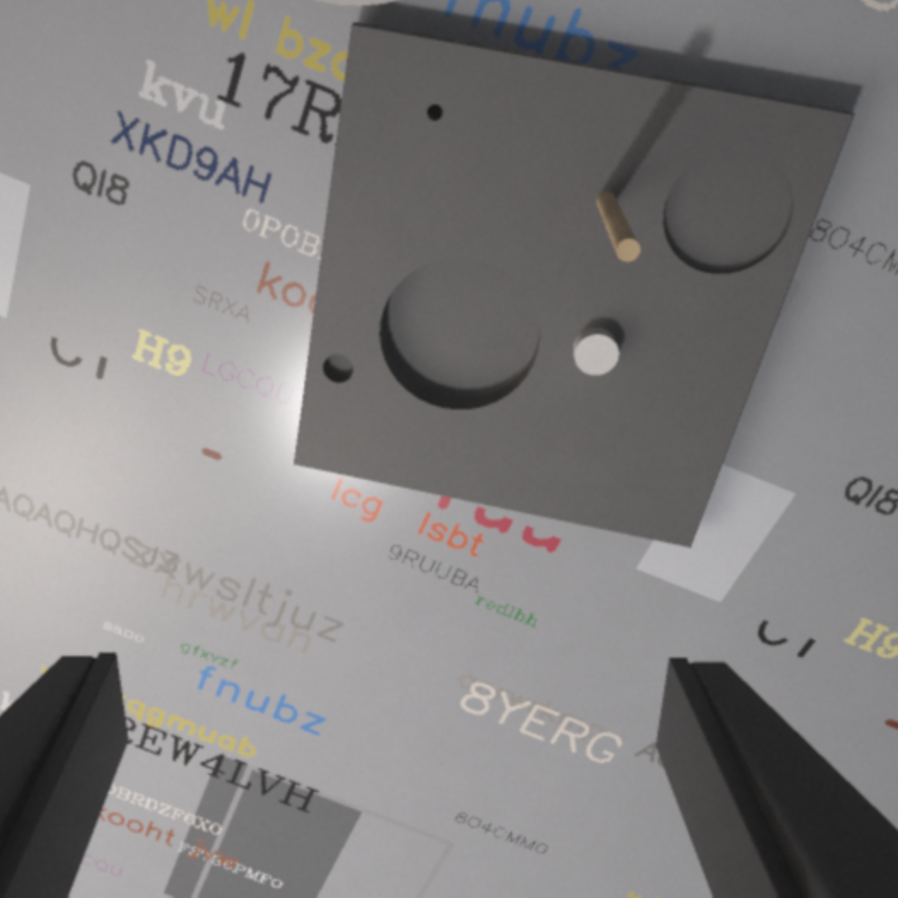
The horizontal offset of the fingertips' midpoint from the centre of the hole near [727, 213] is 3 in.
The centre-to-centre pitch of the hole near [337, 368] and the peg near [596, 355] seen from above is 3 in.
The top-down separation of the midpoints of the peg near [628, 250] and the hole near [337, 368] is 4 in.
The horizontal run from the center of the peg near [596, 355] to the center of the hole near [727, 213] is 2 in.
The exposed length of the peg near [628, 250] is 2 in.
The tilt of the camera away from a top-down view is 27 deg.
